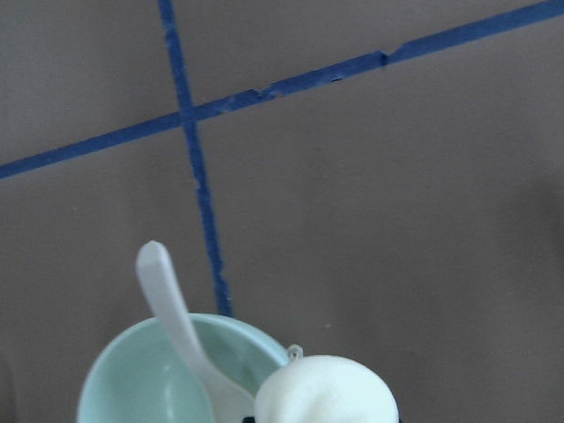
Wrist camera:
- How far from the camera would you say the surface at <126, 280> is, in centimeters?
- 28.8 cm.
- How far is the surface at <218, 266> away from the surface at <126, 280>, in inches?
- 2.7 in.
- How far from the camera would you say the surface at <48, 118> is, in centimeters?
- 30.9 cm.
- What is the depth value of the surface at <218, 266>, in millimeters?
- 270 mm.
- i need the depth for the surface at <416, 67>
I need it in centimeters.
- 23.9 cm.
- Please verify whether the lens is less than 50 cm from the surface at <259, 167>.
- Yes.
